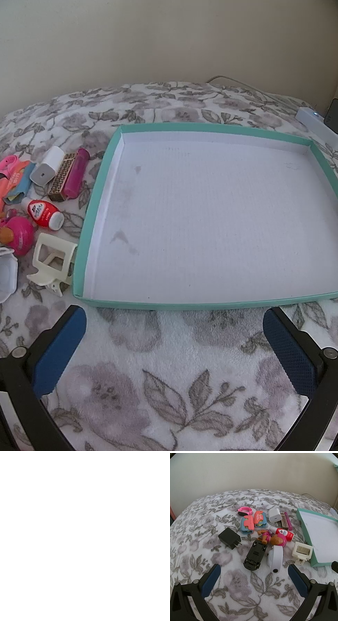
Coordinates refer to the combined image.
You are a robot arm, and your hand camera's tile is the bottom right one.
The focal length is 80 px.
- depth at the white adapter located at (274, 515) (centimeters): 24.8
- the spot at (268, 503) or the cream hair clip located at (302, 553) nearer camera: cream hair clip located at (302, 553)
- closest between the black charger located at (230, 538) and the overturned black toy car located at (255, 555): overturned black toy car
- the red bottle located at (285, 533) distance from viewpoint (centimeters): 21.2
- camera distance the spot at (245, 497) minus the spot at (212, 539) (centimeters): 18.0
